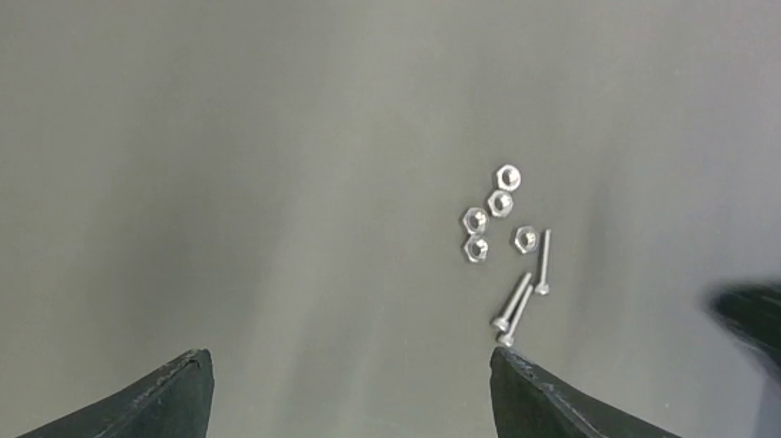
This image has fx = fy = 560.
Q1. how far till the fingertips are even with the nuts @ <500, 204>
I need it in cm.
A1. Measured along the approach axis, the fingertips are short of the nuts @ <500, 204> by 14.2cm.

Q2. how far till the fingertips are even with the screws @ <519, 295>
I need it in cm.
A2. Measured along the approach axis, the fingertips are short of the screws @ <519, 295> by 10.6cm.

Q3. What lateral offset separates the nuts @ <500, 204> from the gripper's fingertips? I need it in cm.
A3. The side-to-side move that centers the gripper on the nuts @ <500, 204> is 7.9cm to the right.

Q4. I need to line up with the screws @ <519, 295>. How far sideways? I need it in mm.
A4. Seen from the wrist camera, the screws @ <519, 295> is offset from the fingertips by 90mm to the right.

